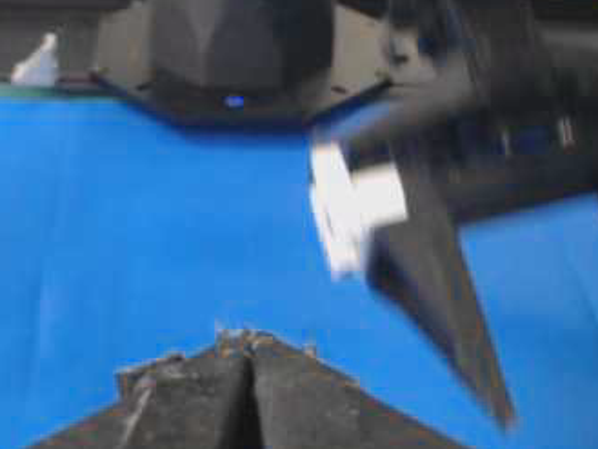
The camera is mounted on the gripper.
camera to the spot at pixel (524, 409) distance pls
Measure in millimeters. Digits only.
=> 570
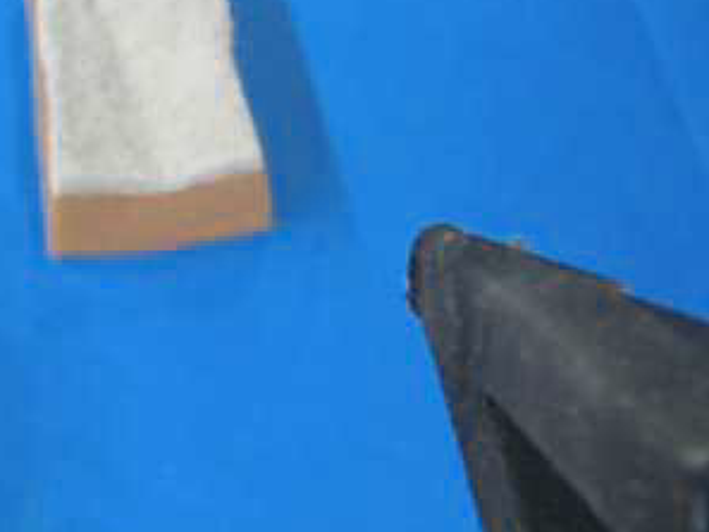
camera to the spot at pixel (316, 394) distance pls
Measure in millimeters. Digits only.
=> 388
